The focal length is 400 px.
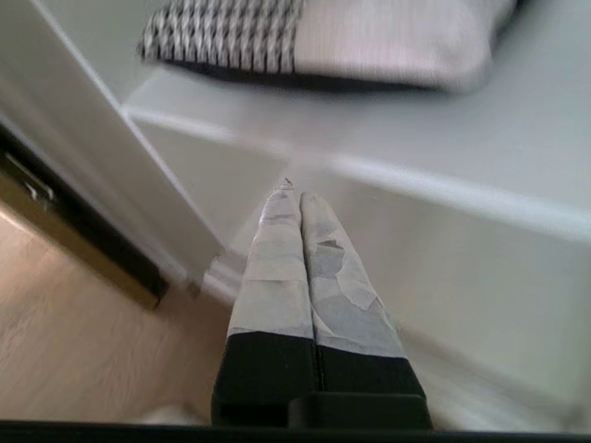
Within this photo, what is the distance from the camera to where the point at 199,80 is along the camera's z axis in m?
0.600

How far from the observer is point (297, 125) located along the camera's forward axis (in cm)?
47.8

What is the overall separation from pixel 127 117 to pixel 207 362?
569 mm

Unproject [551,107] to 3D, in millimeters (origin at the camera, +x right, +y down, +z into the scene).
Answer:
(233, -104, 385)

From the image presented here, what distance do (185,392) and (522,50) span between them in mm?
864

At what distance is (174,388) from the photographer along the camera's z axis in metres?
0.886

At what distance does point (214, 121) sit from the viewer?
0.535 m

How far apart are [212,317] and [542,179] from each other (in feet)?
2.590

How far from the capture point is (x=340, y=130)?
45.3cm

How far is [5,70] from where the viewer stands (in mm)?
493

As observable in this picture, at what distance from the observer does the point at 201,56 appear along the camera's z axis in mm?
476

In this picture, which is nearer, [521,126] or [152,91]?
[521,126]

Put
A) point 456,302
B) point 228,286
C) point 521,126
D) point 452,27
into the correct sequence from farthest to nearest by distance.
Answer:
point 228,286 > point 456,302 > point 521,126 > point 452,27

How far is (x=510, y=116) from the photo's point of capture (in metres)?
0.393

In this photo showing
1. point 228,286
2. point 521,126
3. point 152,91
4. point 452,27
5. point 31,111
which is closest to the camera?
point 452,27

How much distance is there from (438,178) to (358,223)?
537 mm

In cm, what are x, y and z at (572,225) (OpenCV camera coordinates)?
(20.9, 0.3, 31.9)

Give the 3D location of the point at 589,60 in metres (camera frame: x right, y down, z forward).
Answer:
(0.277, -0.153, 0.401)

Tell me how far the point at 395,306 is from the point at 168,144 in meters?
0.538

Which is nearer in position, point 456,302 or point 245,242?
point 456,302

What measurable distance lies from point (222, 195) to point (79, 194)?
310mm

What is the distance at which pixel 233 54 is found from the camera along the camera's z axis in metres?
0.447

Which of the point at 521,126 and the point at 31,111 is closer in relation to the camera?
the point at 521,126
